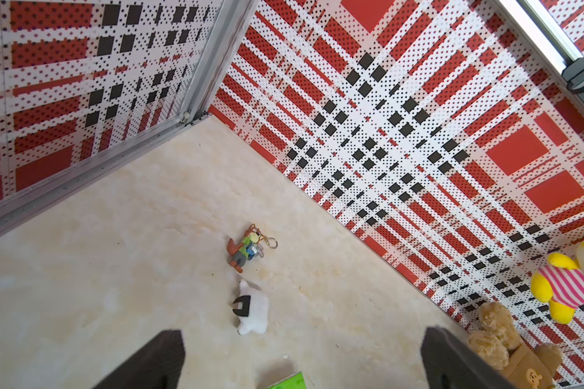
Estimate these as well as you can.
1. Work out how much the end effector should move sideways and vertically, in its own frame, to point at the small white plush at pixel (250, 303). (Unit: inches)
The alignment correction needed for the small white plush at pixel (250, 303) in the gripper frame is 2.5 inches left and 7.0 inches down.
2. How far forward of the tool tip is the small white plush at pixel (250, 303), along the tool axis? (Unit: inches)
The forward distance from the fingertips along the tool axis to the small white plush at pixel (250, 303) is 6.9 inches.
